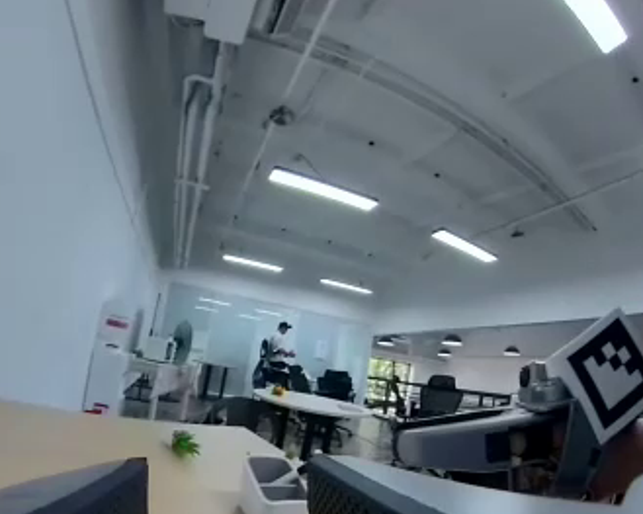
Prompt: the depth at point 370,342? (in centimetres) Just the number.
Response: 551.0

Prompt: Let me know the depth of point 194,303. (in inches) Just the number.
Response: 194.5

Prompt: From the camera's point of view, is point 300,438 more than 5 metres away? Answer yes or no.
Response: no

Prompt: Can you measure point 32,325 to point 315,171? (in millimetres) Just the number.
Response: 3933

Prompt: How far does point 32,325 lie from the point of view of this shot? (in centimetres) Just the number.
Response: 90.3

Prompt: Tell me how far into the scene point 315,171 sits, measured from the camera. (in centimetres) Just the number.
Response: 432.3

